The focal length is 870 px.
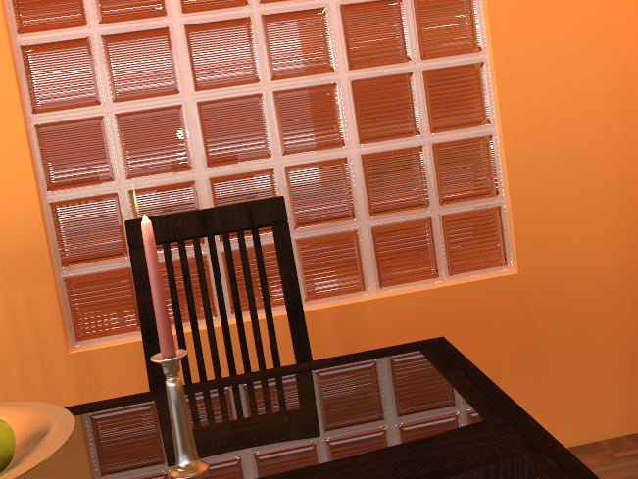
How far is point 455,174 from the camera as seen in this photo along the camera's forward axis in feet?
6.87

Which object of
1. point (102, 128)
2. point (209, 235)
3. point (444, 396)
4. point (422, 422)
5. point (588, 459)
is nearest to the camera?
point (422, 422)

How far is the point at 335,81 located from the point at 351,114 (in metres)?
0.09

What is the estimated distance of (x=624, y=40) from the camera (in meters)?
2.09

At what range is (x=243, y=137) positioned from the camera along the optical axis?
2014 millimetres

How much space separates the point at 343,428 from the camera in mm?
1025

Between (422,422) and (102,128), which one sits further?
(102,128)

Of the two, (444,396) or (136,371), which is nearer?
(444,396)

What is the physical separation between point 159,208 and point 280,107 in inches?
14.4

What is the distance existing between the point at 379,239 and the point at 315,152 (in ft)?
0.86

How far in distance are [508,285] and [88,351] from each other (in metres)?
1.01

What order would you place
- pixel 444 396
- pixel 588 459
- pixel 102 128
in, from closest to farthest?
pixel 444 396, pixel 102 128, pixel 588 459

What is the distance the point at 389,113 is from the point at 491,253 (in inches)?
17.0

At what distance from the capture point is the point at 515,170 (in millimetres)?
2094

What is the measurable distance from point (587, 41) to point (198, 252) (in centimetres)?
114

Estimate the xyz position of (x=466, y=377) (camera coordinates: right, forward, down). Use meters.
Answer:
(0.19, 1.13, 0.18)

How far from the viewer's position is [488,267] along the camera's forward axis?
7.00 feet

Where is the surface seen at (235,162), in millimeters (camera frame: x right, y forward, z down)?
(-192, 2014, -180)

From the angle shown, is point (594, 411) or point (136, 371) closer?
point (136, 371)

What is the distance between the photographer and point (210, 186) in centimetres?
201

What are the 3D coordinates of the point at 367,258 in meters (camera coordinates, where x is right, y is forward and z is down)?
(0.12, 2.10, 0.04)

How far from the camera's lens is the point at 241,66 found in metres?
1.99

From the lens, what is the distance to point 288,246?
5.02ft
